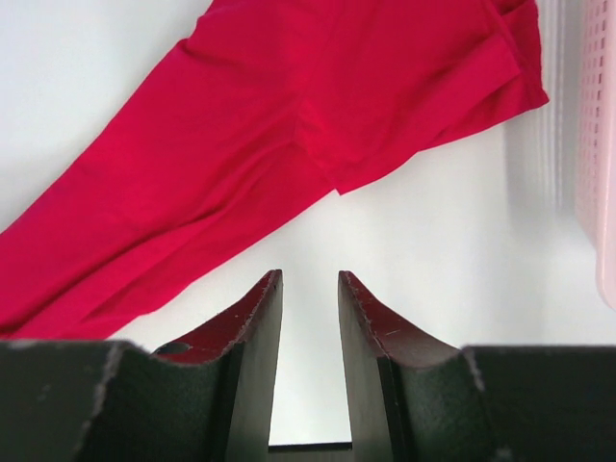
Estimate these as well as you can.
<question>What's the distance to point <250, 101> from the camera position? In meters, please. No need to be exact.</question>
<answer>0.31 m.</answer>
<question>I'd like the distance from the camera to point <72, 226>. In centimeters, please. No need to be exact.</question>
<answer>38 cm.</answer>
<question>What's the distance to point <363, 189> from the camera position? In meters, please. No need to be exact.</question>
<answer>0.34 m.</answer>
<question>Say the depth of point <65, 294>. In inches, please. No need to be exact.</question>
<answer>16 in.</answer>
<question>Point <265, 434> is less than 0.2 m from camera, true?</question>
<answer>Yes.</answer>
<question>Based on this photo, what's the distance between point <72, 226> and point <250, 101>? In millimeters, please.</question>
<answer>228 mm.</answer>
